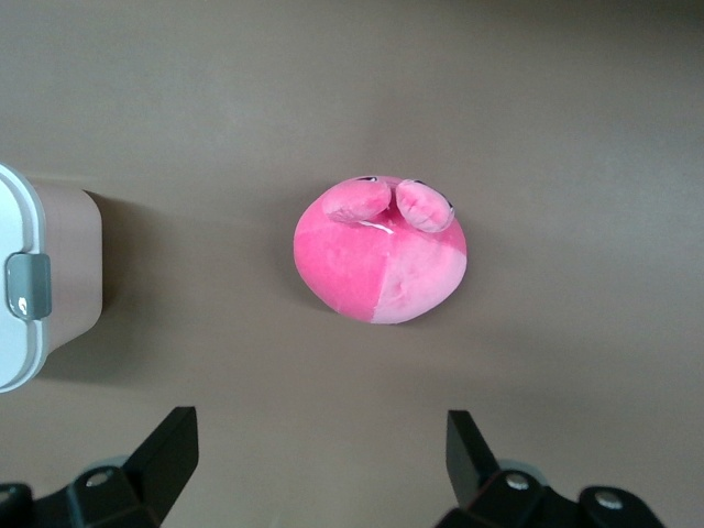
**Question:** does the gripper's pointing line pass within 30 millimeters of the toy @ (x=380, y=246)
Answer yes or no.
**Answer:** no

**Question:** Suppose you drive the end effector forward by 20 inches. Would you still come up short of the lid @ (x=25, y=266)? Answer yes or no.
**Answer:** no

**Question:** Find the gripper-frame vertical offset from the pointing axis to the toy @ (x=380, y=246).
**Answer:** up 5.0 centimeters

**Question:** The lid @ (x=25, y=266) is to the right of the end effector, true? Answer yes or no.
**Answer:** no

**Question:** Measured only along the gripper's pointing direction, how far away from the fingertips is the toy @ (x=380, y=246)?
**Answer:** 23.9 centimeters

